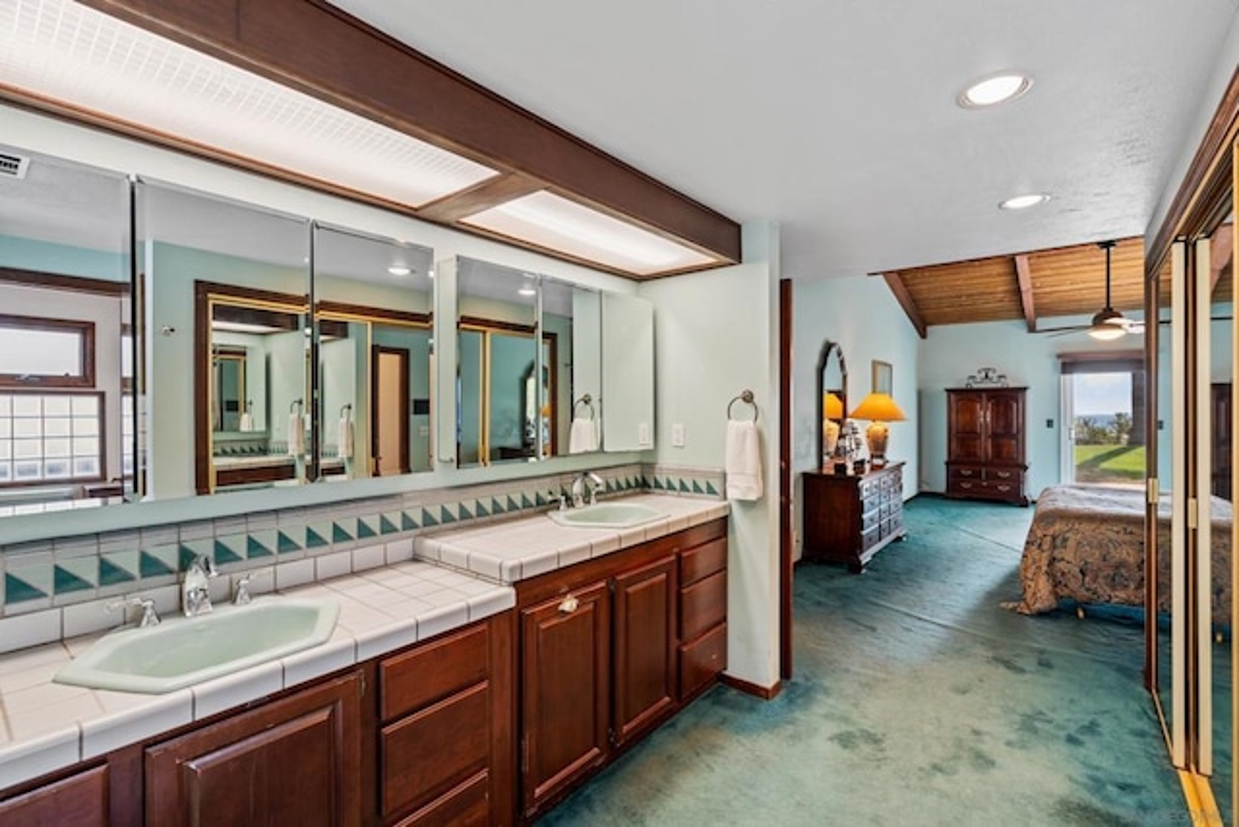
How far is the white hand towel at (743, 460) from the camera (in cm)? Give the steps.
Endpoints: (741, 419), (744, 502)
True size ≈ 39.2 cm
Apparent size = sqrt((744 - 741)^2 + (502 - 419)^2) = 83 px
Focal length ≈ 590 px
Distance = focal length * true size / apparent size = 590 * 39.2 / 83 = 278.7 cm
